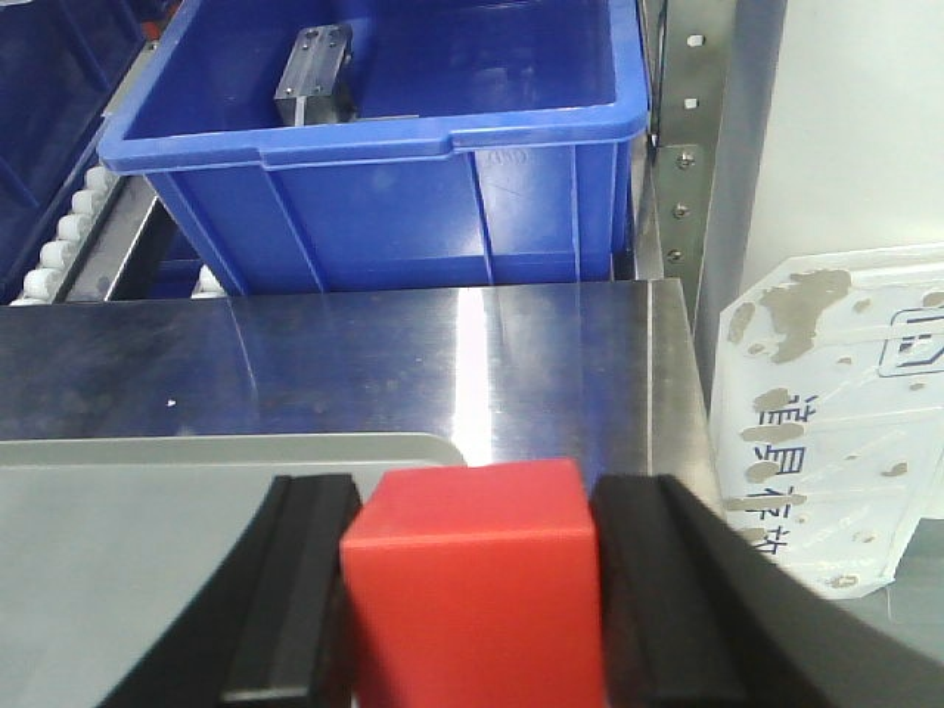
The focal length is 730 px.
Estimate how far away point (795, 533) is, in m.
1.091
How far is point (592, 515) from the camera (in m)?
0.105
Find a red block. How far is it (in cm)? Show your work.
Pixel: (469, 561)
Edge pixels: (350, 593), (597, 583)
Span in pixels = √((597 − 350)² + (593 − 583)²) = 247 px
Real span ≈ 3.3 cm
Depth = focal length × real span ÷ span in pixels = 730 × 3.3 ÷ 247 = 9.8 cm
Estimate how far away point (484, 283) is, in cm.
57.2
